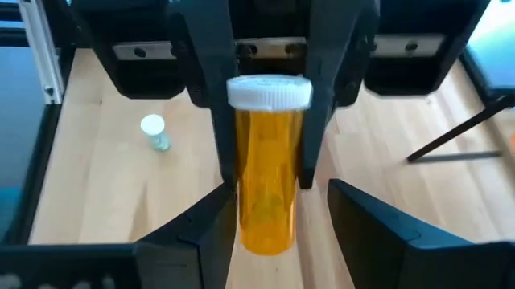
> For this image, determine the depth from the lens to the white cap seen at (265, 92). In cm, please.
approximately 8.3 cm
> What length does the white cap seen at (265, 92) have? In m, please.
approximately 0.029 m
